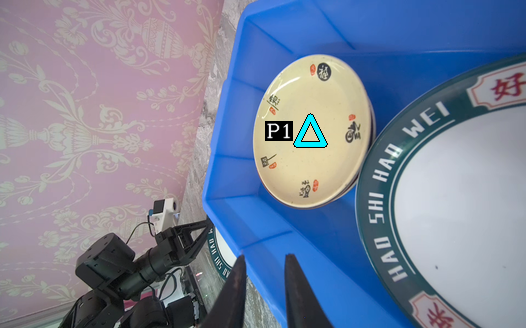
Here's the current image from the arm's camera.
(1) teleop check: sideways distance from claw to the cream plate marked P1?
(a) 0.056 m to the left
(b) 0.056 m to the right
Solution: b
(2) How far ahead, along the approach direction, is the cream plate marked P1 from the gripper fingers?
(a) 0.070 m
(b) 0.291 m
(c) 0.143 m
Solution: c
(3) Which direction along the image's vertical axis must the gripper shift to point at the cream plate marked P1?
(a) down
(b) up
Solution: b
